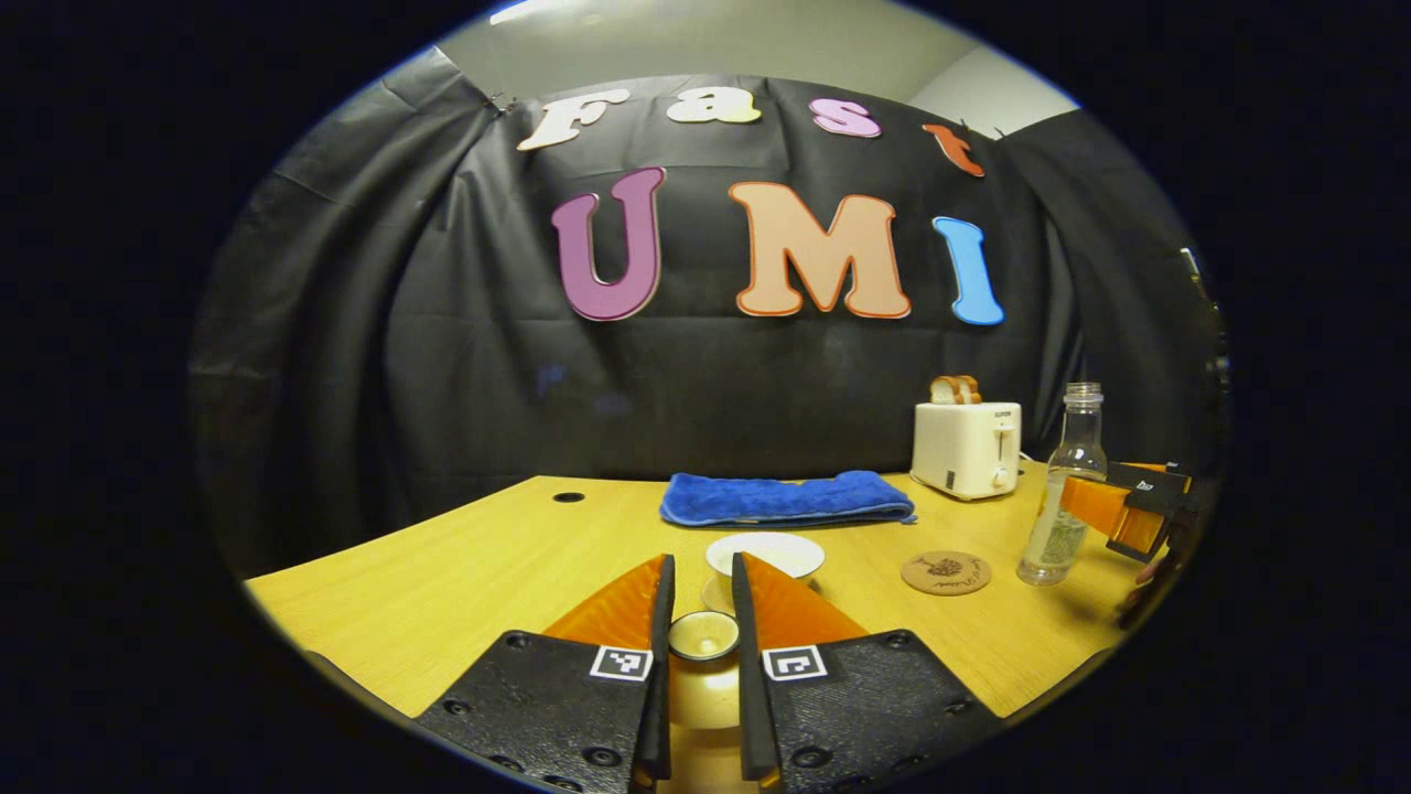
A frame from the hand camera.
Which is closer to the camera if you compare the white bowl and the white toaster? white bowl
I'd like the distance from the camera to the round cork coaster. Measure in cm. 22.7
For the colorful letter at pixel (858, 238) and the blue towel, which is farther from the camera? colorful letter
